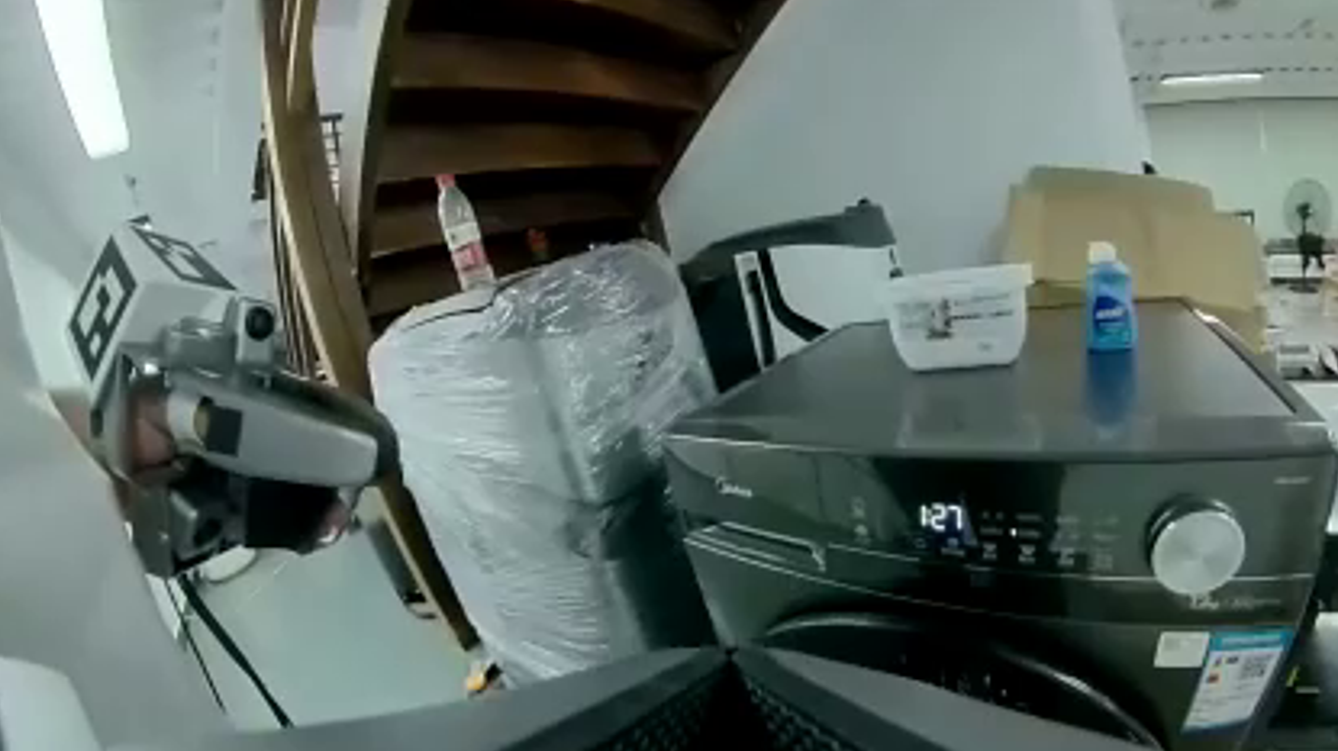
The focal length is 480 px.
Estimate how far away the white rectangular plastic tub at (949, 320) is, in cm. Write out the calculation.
Physical size ≈ 14.3 cm
Edges: (892, 322), (1027, 313)
Size in pixels = √((1027 - 892)² + (322 - 313)²) = 135 px
Depth = focal length · physical size / size in pixels = 480 · 14.3 / 135 = 50.8 cm
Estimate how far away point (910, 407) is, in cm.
43.3
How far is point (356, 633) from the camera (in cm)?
158.4
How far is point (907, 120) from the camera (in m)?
1.440
